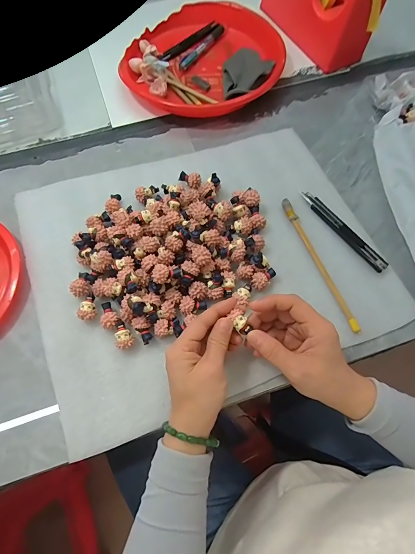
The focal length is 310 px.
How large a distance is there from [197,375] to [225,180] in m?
0.279

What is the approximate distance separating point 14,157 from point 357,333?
51.8cm

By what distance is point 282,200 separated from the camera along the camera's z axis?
42.0cm

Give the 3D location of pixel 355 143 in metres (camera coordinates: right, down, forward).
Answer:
(0.219, -0.198, 0.479)

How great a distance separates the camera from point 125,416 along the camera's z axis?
303mm

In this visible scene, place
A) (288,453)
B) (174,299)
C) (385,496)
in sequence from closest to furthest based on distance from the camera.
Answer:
1. (385,496)
2. (174,299)
3. (288,453)

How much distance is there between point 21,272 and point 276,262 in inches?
12.12

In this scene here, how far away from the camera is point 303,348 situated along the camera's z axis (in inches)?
11.24

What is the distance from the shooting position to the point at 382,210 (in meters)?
0.402

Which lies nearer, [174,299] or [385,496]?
[385,496]

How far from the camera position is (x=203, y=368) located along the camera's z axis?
10.48 inches

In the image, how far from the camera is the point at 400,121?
45.5 centimetres

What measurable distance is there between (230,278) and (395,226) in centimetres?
21.4

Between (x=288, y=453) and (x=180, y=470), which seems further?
(x=288, y=453)

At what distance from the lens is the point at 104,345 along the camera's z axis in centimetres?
33.3

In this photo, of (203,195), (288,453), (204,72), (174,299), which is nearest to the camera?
(174,299)

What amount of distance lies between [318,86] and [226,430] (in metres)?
0.668

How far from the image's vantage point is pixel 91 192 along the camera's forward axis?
0.413 m

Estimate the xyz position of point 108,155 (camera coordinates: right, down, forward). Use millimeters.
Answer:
(-145, -178, 452)

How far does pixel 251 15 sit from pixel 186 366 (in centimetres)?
60.2

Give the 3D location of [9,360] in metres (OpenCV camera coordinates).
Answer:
(-0.218, 0.092, 0.328)

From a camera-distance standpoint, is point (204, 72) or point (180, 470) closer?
point (180, 470)

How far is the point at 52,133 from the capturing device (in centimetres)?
46.8
